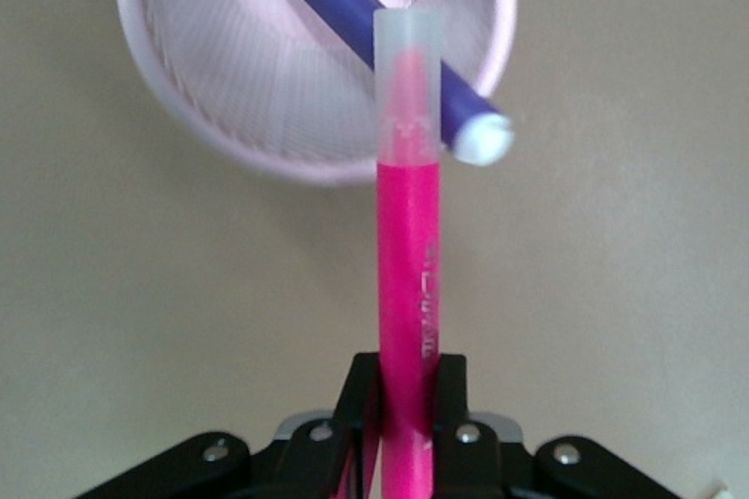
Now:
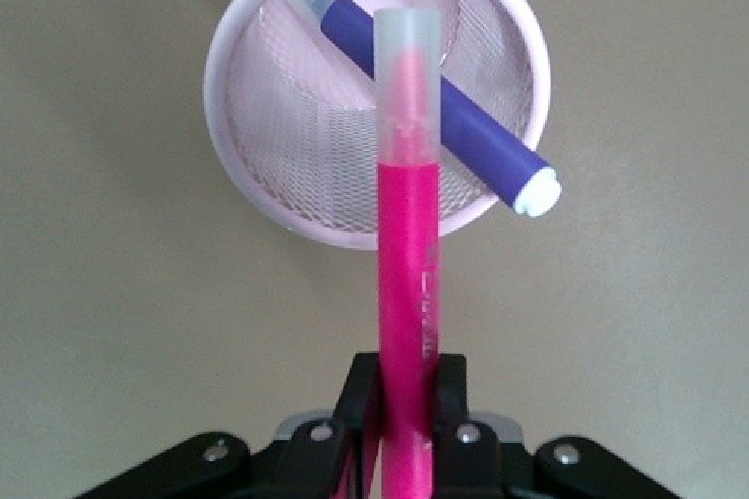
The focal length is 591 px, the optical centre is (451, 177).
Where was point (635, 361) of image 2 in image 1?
[639, 324]
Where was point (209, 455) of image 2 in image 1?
on the gripper
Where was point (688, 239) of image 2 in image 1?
[693, 193]
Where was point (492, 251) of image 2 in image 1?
[481, 206]
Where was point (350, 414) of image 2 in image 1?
on the gripper
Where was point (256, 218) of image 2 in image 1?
[227, 169]
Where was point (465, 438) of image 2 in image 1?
on the gripper
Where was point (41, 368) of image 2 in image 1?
[16, 330]
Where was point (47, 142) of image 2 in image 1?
out of view
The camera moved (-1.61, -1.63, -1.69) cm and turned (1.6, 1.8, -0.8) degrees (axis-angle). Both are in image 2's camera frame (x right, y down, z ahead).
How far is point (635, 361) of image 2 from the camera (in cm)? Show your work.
Same point in image 1: (639, 324)
Lens distortion: small
Without the rotation = (639, 324) rotated by (-1.6, -1.8, 0.8) degrees = (618, 343)
Shift in y = 343 - 361 = -18 px
Pixels from centre = 343 - 177 = 166 px
Depth = (focal length * move down - pixels from centre * move ahead) / shift = (591 * (-1.63) - 166 * (-1.69)) / (-18) = (-963.33 - (-280.54)) / (-18) = -682.79 / (-18) = 37.9 cm
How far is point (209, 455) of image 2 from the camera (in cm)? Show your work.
Same point in image 1: it moves with the camera, so can't triangulate
Depth: about 10.8 cm
